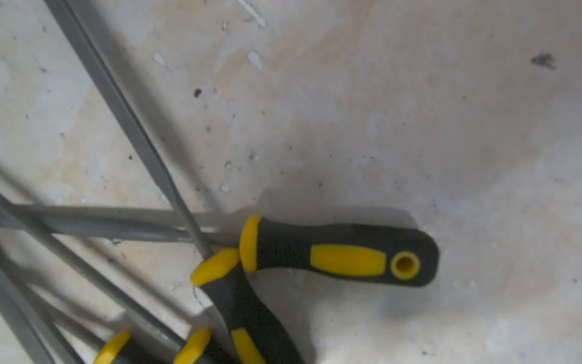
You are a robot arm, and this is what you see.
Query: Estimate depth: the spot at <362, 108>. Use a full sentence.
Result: The spot at <362, 108> is at a depth of 10.2 cm.
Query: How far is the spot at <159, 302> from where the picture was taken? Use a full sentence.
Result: From the lens, the spot at <159, 302> is about 11.2 cm away.
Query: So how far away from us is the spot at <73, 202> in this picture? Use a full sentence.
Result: The spot at <73, 202> is at a depth of 10.7 cm.
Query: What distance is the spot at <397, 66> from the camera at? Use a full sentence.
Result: The z-distance from the camera to the spot at <397, 66> is 10.0 cm.
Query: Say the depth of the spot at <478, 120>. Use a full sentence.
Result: Seen from the camera, the spot at <478, 120> lies at a depth of 10.2 cm.
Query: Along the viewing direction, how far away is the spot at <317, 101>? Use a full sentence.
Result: The camera sees the spot at <317, 101> at a depth of 10.1 cm.
